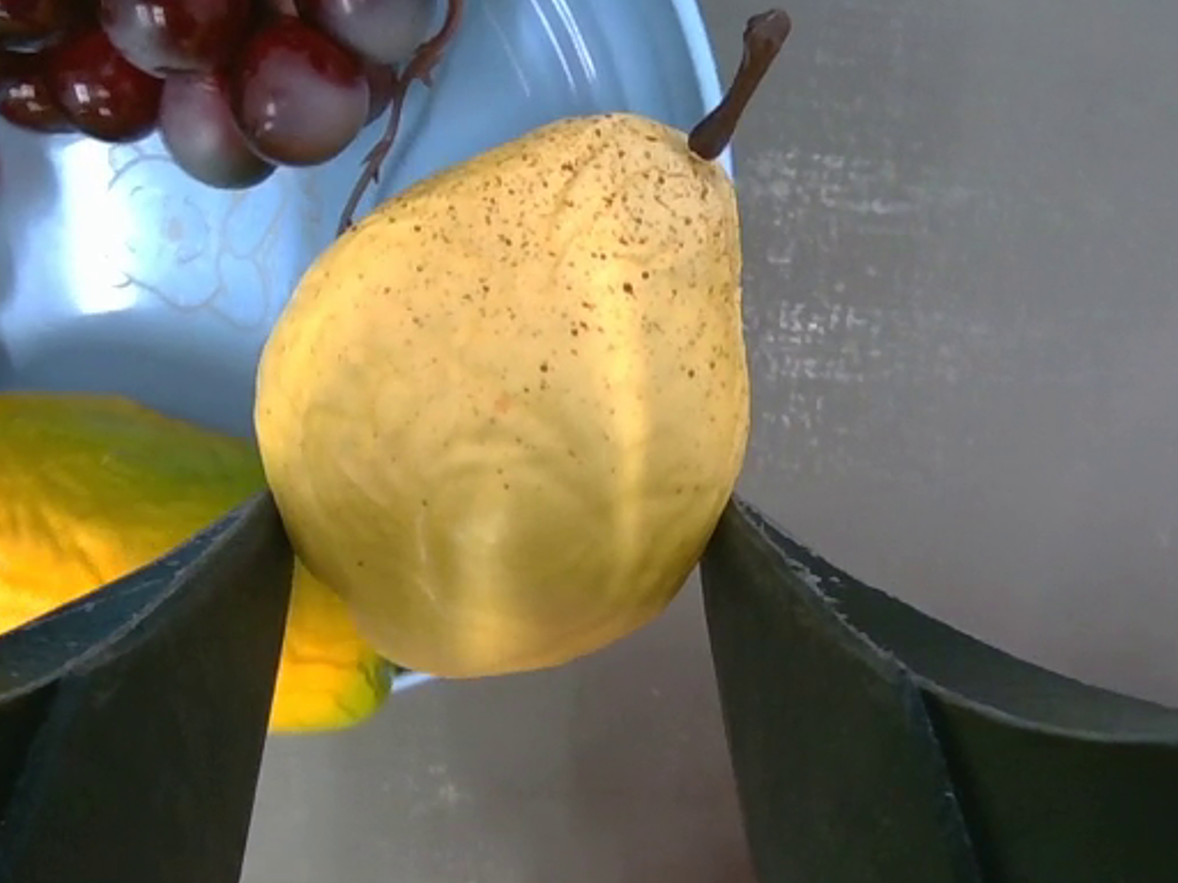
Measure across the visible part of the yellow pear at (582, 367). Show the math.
Actual span ≈ 6.3 cm
Endpoints: (480, 158), (685, 577)
Span in pixels = sqrt((685 - 480)^2 + (577 - 158)^2) = 466 px
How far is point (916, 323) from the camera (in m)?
0.19
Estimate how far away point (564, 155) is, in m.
0.11
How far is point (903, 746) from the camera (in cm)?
7.2
